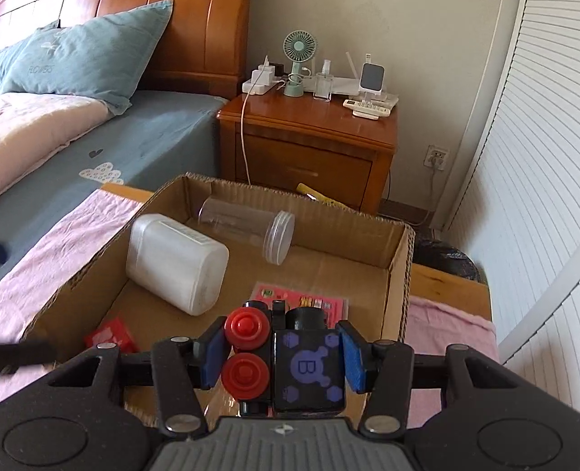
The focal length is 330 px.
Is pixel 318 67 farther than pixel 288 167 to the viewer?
Yes

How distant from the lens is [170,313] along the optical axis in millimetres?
283

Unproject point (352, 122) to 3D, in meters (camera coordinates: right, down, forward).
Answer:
(0.166, -0.301, 0.859)

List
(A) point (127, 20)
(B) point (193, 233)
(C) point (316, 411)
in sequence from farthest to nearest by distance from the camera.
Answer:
(A) point (127, 20), (B) point (193, 233), (C) point (316, 411)

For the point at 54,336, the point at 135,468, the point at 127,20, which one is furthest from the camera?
the point at 127,20

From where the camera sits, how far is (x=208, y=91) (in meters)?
0.997

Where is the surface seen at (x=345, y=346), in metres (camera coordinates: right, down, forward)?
(0.020, 0.039, 0.113)

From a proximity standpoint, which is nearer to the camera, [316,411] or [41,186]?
[316,411]

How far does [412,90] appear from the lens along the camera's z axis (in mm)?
1043

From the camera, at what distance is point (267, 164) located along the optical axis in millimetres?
917

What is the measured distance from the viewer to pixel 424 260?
89.4 cm

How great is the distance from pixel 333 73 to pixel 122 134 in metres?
0.713

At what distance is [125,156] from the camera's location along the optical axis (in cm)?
69.1

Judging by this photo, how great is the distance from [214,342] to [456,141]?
1242mm

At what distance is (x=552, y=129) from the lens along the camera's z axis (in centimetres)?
55.2

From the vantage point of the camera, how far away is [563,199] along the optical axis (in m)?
0.489

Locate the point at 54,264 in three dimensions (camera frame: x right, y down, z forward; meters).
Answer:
(-0.279, 0.032, 0.330)

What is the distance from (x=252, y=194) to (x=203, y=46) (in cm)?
83.8

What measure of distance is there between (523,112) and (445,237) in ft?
2.095

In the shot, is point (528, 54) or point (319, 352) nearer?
point (319, 352)

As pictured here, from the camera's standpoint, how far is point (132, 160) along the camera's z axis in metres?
0.680

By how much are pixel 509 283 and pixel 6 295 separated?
0.920 m

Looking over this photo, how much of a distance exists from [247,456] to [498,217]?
0.963 meters
